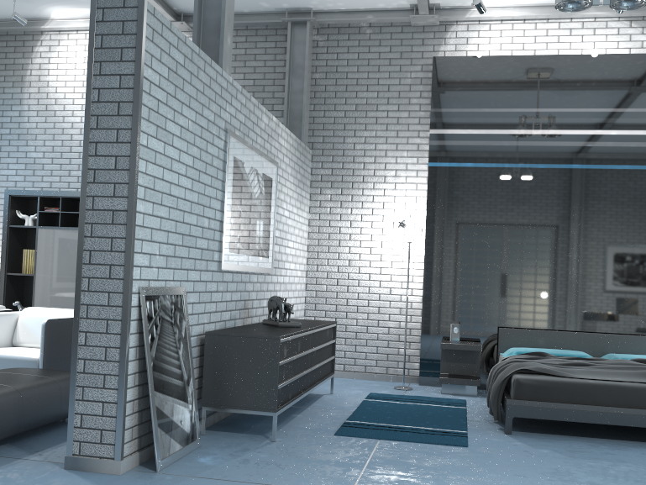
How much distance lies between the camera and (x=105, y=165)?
12.9 feet

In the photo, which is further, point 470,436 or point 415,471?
point 470,436

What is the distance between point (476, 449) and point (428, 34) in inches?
194

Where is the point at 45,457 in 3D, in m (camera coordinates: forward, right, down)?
(4.08, -1.54, 1.20)

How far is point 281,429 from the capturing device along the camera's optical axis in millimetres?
5204

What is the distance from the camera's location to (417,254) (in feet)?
26.5

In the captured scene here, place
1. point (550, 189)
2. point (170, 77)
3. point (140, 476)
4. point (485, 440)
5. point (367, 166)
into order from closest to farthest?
point (140, 476) → point (170, 77) → point (485, 440) → point (550, 189) → point (367, 166)

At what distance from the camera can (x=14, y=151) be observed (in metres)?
9.04

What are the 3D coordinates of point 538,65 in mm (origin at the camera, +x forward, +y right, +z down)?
(7823, 2227, -1826)

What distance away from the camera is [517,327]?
7.70 meters

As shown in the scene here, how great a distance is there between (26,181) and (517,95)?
19.0 ft

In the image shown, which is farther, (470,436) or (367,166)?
(367,166)

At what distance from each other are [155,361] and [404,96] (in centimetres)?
506

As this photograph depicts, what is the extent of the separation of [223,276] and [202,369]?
72 cm

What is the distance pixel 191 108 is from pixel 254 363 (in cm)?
168

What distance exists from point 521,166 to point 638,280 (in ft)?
5.34

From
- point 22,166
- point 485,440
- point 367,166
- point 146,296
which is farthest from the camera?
point 22,166

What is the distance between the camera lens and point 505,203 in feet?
25.6

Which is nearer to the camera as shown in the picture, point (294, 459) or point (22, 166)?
point (294, 459)

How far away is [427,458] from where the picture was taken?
453 centimetres

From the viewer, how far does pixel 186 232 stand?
183 inches

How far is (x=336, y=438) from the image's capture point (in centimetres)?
499

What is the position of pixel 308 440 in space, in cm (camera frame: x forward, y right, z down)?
(489, -9, 131)
